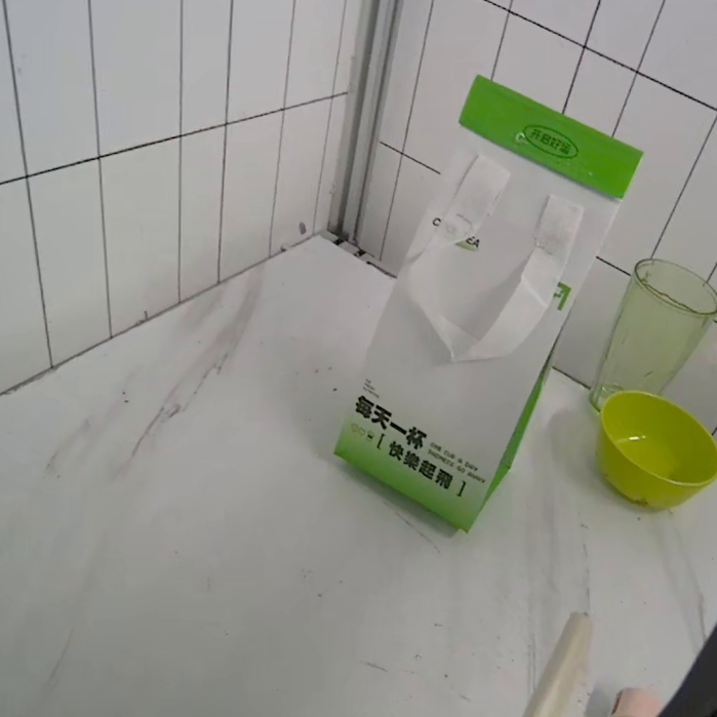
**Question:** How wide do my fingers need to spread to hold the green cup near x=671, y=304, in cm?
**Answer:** That'd be about 7 cm.

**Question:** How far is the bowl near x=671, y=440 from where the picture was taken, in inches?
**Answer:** 25 in or so.

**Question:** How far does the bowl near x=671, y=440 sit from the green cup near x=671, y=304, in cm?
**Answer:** It comes to 12 cm.

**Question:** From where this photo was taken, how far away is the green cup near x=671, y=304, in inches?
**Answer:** Estimated at 23 in.

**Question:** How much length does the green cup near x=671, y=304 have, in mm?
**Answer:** Maybe 114 mm.

